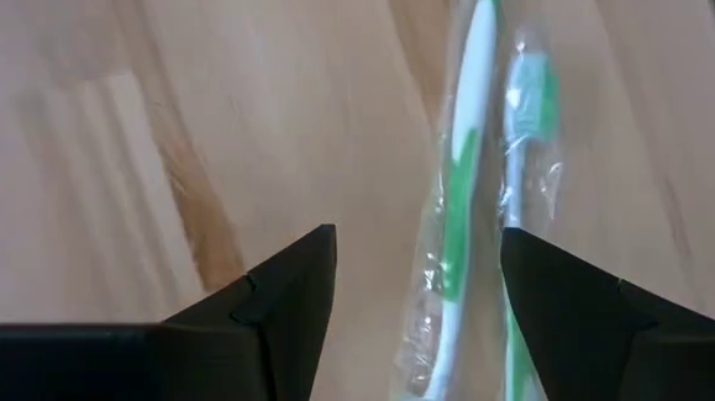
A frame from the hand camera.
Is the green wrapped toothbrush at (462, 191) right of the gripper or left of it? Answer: right
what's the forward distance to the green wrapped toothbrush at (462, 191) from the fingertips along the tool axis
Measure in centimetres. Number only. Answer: 5
